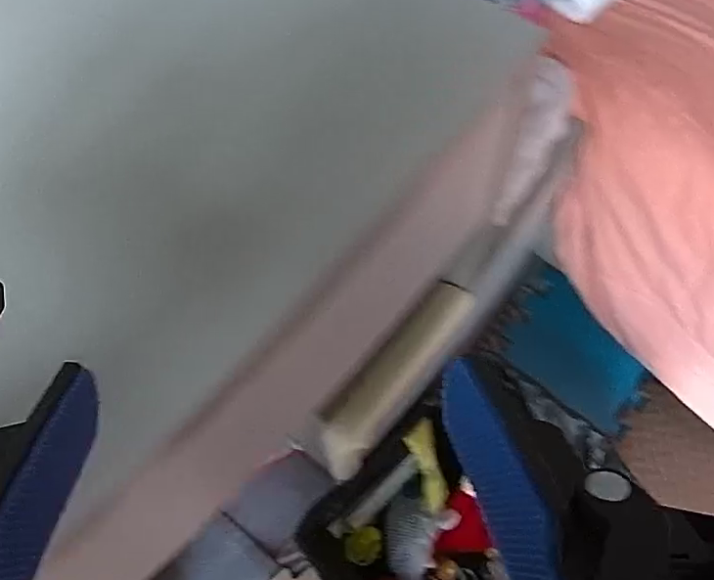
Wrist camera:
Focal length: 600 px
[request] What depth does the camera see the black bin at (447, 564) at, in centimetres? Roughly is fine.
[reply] Somewhere near 79 centimetres.
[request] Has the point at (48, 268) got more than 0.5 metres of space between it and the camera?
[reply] no
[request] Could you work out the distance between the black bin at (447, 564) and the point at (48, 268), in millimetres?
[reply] That's roughly 728 millimetres.
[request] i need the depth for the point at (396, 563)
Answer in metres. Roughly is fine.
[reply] It's roughly 0.78 metres from the lens.
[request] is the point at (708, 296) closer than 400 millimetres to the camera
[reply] no
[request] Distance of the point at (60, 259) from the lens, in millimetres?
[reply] About 256 millimetres from the camera.
